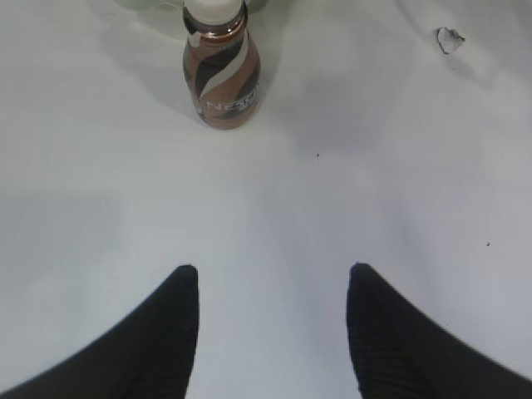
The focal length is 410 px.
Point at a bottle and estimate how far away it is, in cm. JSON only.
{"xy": [220, 57], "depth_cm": 25.5}
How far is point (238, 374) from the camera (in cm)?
33.3
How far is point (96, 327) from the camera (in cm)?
33.3
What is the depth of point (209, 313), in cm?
33.9
